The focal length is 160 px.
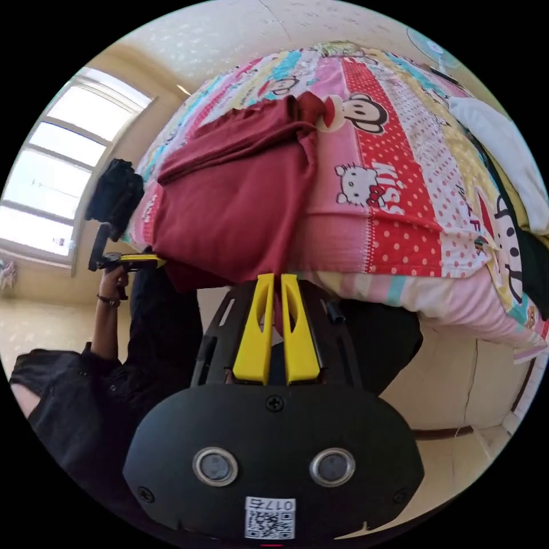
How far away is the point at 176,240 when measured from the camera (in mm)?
347

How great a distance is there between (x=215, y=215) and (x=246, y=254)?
0.12 meters

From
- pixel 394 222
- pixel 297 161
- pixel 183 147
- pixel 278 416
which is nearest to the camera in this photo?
pixel 278 416

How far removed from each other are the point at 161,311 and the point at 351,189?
0.56m

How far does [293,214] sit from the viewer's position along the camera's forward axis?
0.733 feet

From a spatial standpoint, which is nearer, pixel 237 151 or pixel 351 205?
pixel 351 205

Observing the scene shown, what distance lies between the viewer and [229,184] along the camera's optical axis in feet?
1.00

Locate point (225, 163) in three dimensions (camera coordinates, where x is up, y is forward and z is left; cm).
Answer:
(28.6, 32.5, 12.2)

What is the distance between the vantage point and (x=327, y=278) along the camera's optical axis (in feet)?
0.76

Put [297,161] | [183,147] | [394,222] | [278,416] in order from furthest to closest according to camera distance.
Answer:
[183,147], [297,161], [394,222], [278,416]

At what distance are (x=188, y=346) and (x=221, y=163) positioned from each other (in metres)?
0.52

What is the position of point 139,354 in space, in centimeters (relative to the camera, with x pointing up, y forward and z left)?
(-20.3, 31.0, 36.4)

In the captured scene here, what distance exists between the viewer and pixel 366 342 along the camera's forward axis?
198mm

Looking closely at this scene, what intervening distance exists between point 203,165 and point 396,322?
0.55 m

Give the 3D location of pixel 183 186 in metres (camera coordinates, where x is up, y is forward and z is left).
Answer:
(0.265, 0.370, 0.259)

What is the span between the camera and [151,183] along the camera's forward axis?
55.8cm

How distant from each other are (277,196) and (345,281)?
0.580 feet

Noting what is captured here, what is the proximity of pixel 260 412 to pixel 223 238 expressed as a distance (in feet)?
0.96

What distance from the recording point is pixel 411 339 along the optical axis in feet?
0.59

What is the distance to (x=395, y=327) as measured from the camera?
0.19 m

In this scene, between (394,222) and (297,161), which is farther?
(297,161)

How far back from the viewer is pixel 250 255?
278mm

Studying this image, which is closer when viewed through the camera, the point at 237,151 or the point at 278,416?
the point at 278,416
